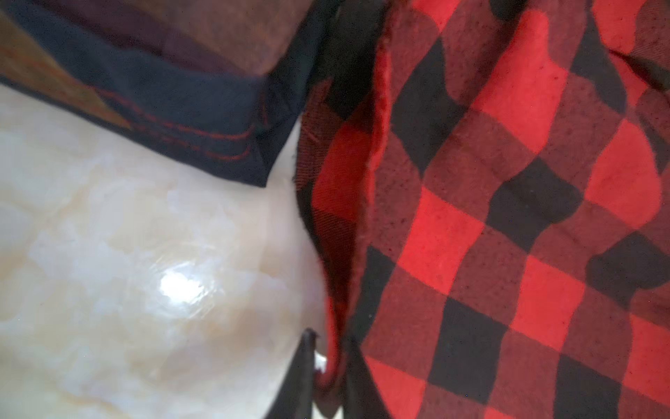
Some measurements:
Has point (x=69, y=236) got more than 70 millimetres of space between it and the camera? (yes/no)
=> Yes
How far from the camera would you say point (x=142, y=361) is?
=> 93 millimetres
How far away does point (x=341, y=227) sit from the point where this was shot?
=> 101 millimetres
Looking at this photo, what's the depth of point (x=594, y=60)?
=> 107 millimetres
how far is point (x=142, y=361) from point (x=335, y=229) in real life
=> 92 millimetres
